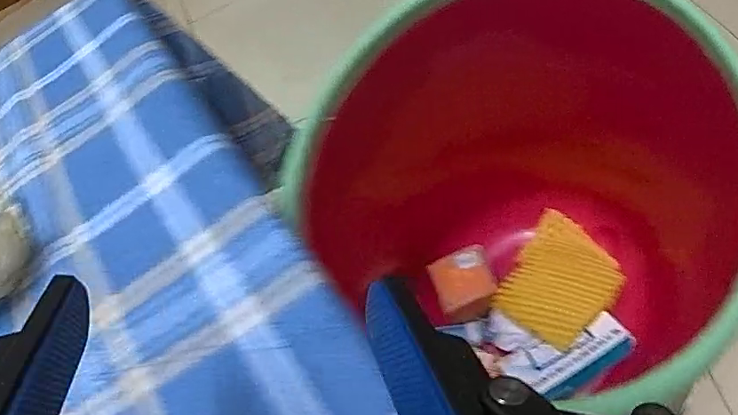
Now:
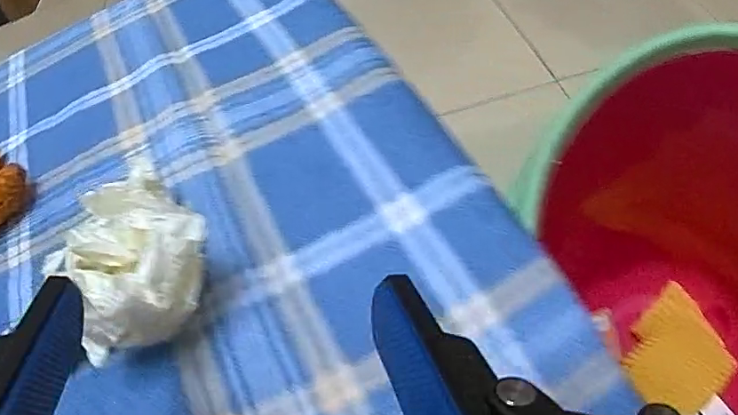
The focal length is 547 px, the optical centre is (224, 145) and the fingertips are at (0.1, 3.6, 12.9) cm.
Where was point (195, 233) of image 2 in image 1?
out of view
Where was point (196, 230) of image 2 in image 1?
out of view
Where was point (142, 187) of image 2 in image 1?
out of view
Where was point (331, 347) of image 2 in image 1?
[103, 283]
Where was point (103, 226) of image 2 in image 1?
out of view
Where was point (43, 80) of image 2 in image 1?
out of view
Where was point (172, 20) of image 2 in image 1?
[28, 63]
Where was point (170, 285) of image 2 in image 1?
out of view
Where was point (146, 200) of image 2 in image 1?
out of view
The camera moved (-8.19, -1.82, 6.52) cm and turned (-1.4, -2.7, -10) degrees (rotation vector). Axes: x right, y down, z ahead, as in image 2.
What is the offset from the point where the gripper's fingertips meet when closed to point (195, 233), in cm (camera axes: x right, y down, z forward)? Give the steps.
Same point in image 1: out of view, so can't triangulate
Estimated depth ≈ 15.4 cm
Right of the camera = (x - centre x) · depth / focal length = (195 - 224) · 15.4 / 547 = -0.8 cm
Down from the camera = (y - centre y) · depth / focal length = (233 - 145) · 15.4 / 547 = 2.5 cm
Offset = (right, down, depth) - fingertips = (-0.8, 2.5, 15.4) - (0.1, 3.6, 12.9) = (-0.9, -1.1, 2.5) cm
Between the fingers? no
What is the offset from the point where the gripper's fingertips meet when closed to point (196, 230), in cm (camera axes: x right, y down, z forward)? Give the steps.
Same point in image 1: out of view, so can't triangulate
Estimated depth ≈ 15.4 cm
Right of the camera = (x - centre x) · depth / focal length = (196 - 224) · 15.4 / 547 = -0.8 cm
Down from the camera = (y - centre y) · depth / focal length = (230 - 145) · 15.4 / 547 = 2.4 cm
Offset = (right, down, depth) - fingertips = (-0.8, 2.4, 15.4) - (0.1, 3.6, 12.9) = (-0.9, -1.2, 2.5) cm
Between the fingers? no
